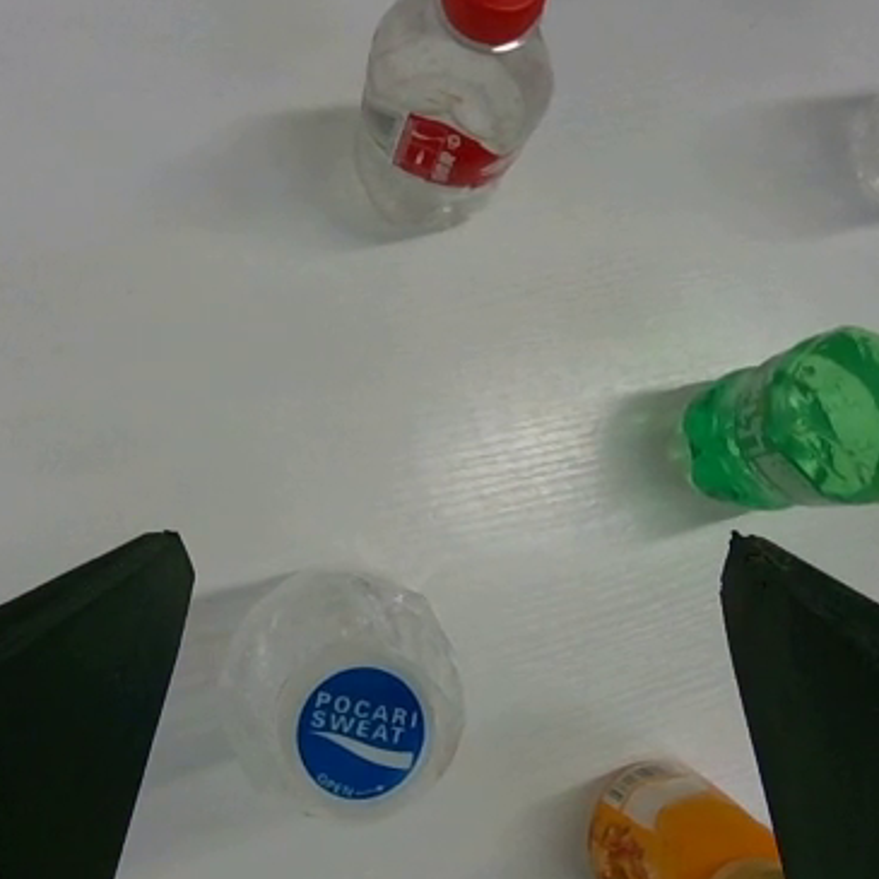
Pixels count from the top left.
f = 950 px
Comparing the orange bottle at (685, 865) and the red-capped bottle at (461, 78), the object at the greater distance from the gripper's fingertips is the orange bottle.
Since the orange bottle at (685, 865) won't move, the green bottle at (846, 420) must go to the left in the image to meet it.
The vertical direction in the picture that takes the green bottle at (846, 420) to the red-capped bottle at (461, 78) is up.
